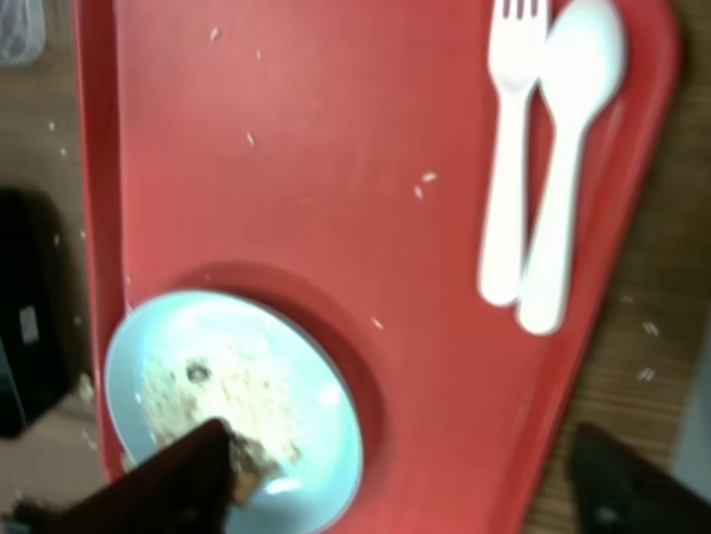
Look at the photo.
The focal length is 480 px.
how far is the white fork @ (517, 31) in front of gripper along the direction its pointing
(A) 51.1 cm (B) 90.3 cm (C) 16.3 cm (D) 28.9 cm
-> (C)
Aligning with the white fork @ (517, 31). Lateral correction? Vertical correction?
(A) 5.1 cm to the left, then 7.7 cm up (B) 5.1 cm to the left, then 7.7 cm down (C) 5.1 cm to the right, then 7.7 cm up (D) 5.1 cm to the right, then 7.7 cm down
-> (C)
what sideways move puts the gripper in line with the white spoon @ (584, 61)?
(A) 7.9 cm to the left (B) 7.9 cm to the right
-> (B)
Could you tell me the side and height adjustment to line the gripper up with the smaller light blue bowl @ (301, 503)?
(A) 6.8 cm to the left, then 21.2 cm up (B) 6.8 cm to the left, then 21.2 cm down (C) 6.8 cm to the right, then 21.2 cm down (D) 6.8 cm to the right, then 21.2 cm up
-> (B)
In this wrist-cam shot, should you move up or down to point straight at the white spoon @ (584, 61)?
(A) up (B) down
-> (A)
Tell me the along-axis distance from the gripper's tips to the smaller light blue bowl @ (301, 503).
(A) 4.3 cm (B) 8.2 cm (C) 2.2 cm (D) 15.8 cm
-> (D)
If we only count the gripper's forward direction, how far is the white spoon @ (584, 61) from the fingertips?
(A) 57.1 cm (B) 15.3 cm (C) 36.8 cm (D) 23.7 cm
-> (B)
